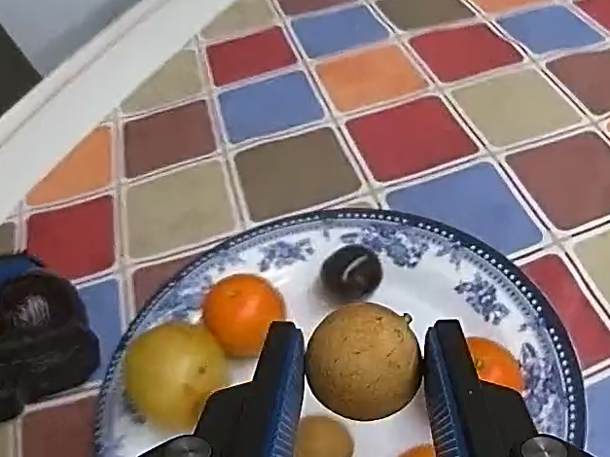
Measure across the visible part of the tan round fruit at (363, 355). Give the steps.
Physical size ≈ 2.4 cm
Opposite edges: (363, 302), (363, 420)
Size in the image = 420 - 302 = 118 px
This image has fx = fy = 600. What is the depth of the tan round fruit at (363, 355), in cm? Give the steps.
Distance = focal length × physical size / size in the image = 600 × 2.4 / 118 = 12.2 cm
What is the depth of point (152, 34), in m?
0.53
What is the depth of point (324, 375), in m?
0.11
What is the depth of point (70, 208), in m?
0.37
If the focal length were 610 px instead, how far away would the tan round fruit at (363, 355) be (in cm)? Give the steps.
Distance = focal length × physical size / size in the image = 610 × 2.4 / 118 = 12.4 cm
